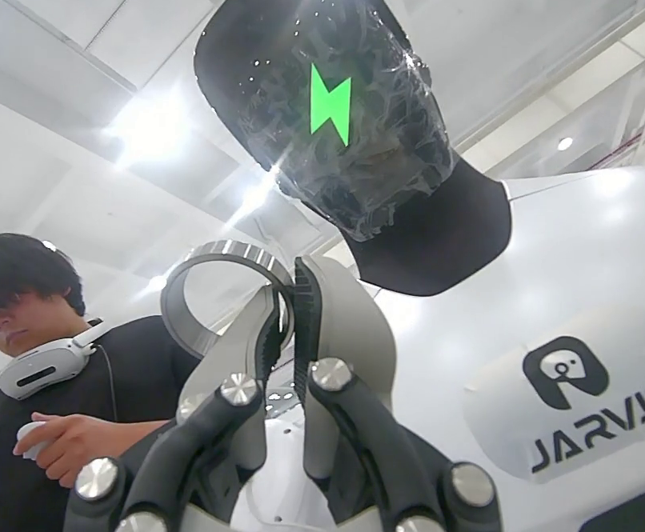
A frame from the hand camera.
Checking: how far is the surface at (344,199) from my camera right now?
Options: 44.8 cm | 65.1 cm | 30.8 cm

30.8 cm

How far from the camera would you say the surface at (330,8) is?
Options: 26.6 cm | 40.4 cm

26.6 cm

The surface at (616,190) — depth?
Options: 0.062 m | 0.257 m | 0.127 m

0.257 m

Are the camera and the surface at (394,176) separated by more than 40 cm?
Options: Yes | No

No

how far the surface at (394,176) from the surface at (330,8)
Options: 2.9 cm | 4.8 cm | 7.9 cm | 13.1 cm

13.1 cm

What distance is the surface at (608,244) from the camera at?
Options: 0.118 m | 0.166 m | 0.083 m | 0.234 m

0.234 m

